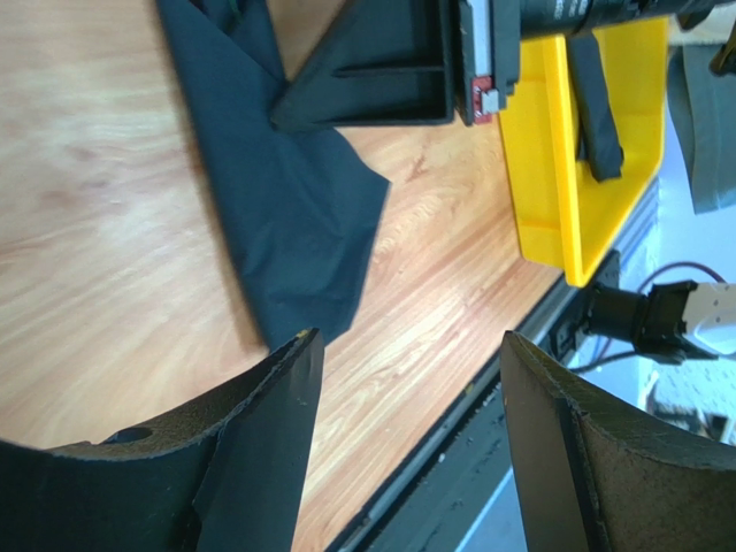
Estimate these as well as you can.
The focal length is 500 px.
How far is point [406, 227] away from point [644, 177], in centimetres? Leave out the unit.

33.7

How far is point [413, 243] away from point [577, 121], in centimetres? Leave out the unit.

27.1

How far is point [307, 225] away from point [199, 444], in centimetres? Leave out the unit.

20.2

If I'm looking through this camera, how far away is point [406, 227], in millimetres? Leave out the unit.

332

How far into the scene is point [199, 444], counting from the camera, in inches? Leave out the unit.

2.8

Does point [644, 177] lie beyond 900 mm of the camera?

No

